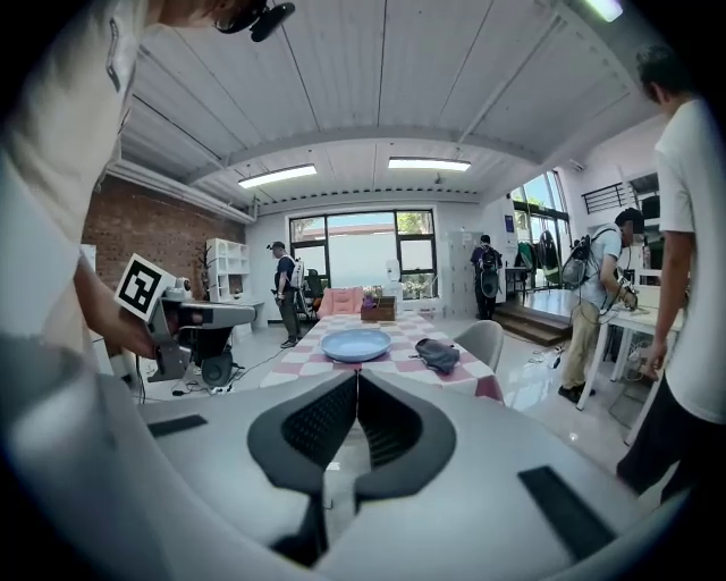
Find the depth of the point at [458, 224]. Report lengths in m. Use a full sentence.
By my estimate, the point at [458, 224] is 3.68 m from the camera.
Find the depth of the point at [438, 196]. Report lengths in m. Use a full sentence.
By my estimate, the point at [438, 196] is 3.55 m from the camera.
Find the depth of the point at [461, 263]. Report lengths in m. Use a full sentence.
By my estimate, the point at [461, 263] is 3.31 m from the camera.
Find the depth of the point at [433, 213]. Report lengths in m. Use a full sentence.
By my estimate, the point at [433, 213] is 3.77 m from the camera.
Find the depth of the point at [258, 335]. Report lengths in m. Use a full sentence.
By my estimate, the point at [258, 335] is 3.03 m from the camera.
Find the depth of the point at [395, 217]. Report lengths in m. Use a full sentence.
By my estimate, the point at [395, 217] is 3.97 m from the camera.
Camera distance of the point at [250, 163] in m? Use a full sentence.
The z-distance from the camera to the point at [250, 163] is 2.04 m.
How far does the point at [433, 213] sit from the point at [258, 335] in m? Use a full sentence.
The point at [258, 335] and the point at [433, 213] are 4.72 m apart.
